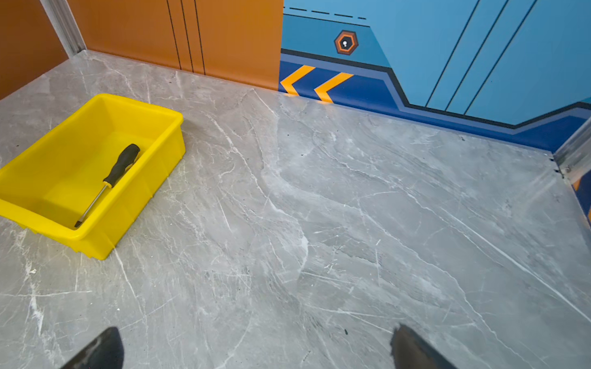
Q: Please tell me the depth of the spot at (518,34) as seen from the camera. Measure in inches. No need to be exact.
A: About 19 inches.
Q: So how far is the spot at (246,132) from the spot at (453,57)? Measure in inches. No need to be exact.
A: About 16 inches.
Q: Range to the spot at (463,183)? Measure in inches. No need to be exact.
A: About 20 inches.
